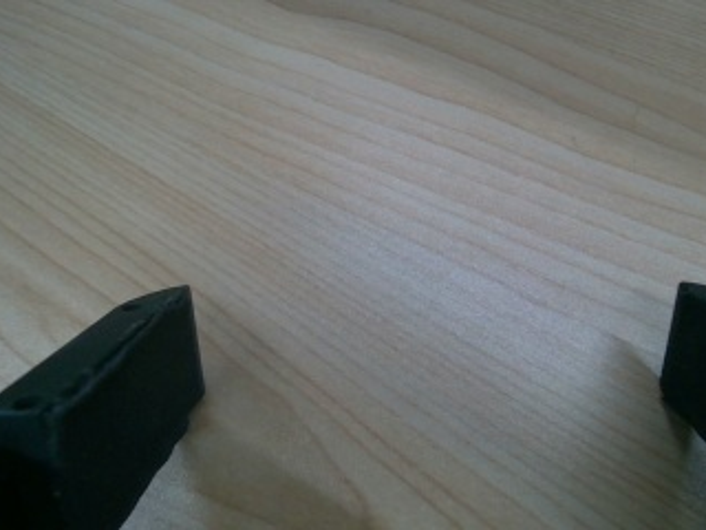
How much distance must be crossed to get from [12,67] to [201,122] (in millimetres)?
62

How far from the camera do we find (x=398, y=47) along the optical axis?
0.142 m

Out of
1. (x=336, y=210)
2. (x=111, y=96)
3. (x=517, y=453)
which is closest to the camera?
(x=517, y=453)

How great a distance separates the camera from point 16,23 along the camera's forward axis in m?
0.154

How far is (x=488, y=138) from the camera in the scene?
4.91 inches

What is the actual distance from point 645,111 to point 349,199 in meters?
0.086

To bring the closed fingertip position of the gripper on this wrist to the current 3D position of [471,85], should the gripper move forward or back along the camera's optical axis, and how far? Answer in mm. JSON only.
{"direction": "forward", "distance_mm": 22}

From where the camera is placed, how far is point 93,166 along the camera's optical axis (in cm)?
12.7

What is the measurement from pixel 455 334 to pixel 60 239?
94mm

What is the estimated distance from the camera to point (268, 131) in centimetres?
13.0

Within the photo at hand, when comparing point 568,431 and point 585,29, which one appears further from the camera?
point 585,29

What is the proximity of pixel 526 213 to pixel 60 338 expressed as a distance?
0.108m

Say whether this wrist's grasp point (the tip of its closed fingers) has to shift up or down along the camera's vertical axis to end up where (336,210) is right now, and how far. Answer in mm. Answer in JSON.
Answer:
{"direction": "up", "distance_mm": 20}

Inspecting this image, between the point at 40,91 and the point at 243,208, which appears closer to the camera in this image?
the point at 243,208

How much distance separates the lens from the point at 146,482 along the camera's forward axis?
70 mm

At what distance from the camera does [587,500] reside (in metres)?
0.085

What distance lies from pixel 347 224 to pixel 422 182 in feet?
0.072

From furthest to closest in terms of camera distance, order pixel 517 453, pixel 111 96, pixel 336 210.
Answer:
pixel 111 96 → pixel 336 210 → pixel 517 453

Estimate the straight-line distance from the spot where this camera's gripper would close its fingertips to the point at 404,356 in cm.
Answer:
1.8

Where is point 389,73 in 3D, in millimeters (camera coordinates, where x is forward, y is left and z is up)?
(137, -11, 55)

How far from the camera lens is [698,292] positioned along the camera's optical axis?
0.242 ft

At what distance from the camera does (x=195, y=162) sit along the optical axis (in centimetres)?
12.6

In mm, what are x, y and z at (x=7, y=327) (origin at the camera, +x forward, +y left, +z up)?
(108, 74, -14)

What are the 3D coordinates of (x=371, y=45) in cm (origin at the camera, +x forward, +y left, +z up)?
(14.3, -0.6, 6.6)

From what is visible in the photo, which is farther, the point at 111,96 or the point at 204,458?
the point at 111,96

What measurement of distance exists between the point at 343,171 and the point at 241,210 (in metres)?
0.027

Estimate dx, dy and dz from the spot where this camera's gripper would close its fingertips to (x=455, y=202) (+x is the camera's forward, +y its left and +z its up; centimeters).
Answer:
(0.5, -0.8, 2.2)
